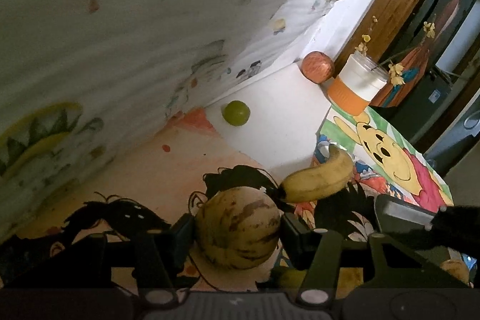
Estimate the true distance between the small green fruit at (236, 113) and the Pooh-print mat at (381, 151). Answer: They're about 30.6 cm apart.
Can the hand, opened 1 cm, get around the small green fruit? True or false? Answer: False
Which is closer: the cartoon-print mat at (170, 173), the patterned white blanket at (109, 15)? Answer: The patterned white blanket, I think.
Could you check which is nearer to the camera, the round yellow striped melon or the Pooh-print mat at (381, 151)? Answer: That would be the round yellow striped melon.
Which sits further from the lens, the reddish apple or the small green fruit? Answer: The reddish apple is further.
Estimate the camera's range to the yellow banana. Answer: I'd estimate 22.5 cm.
